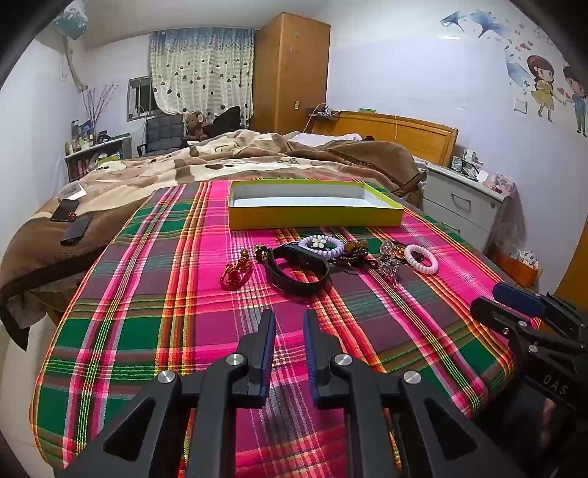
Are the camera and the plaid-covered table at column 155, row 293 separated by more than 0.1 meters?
Yes.

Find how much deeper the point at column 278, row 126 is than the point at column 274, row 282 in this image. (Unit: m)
1.713

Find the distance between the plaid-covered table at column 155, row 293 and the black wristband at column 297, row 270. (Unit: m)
0.146

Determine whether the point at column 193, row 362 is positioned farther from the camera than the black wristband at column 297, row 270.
No.

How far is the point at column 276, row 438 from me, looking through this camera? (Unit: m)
0.097

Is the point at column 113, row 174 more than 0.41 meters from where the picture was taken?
Yes.

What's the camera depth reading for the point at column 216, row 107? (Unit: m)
2.189

